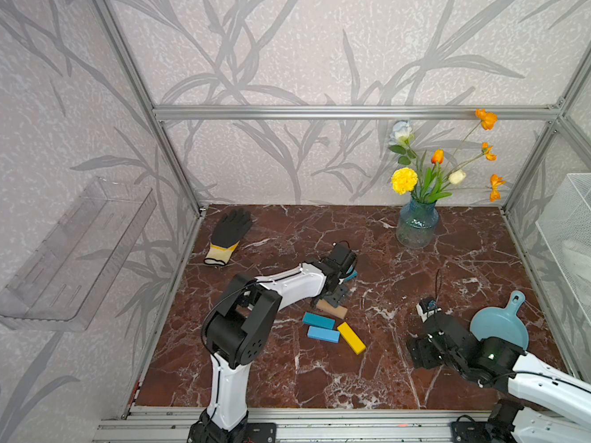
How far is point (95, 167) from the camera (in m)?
0.770
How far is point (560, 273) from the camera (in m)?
0.813
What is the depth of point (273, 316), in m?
0.539
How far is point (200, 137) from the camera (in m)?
1.044
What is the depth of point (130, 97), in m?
0.890
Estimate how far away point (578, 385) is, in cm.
49.3
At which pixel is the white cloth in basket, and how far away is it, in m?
(584, 264), 0.772 m
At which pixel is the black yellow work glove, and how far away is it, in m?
(231, 228), 1.158 m
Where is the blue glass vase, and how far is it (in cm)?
(416, 225), 102.7 cm
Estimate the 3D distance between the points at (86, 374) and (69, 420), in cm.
9.1
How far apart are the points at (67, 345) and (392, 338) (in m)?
0.761
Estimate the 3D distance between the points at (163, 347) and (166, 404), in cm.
15.1
